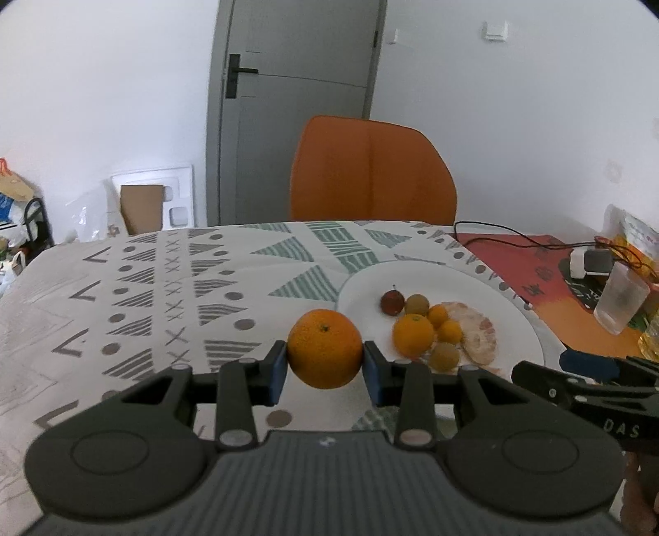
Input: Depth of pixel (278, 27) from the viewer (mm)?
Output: 1158 mm
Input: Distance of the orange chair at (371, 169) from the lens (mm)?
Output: 765 mm
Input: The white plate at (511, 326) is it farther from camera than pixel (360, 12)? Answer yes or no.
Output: No
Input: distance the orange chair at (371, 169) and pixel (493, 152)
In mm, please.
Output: 510 mm
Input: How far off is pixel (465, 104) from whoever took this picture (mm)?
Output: 964 mm
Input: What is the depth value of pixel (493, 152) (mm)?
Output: 901 mm
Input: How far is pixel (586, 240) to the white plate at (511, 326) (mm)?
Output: 645 mm
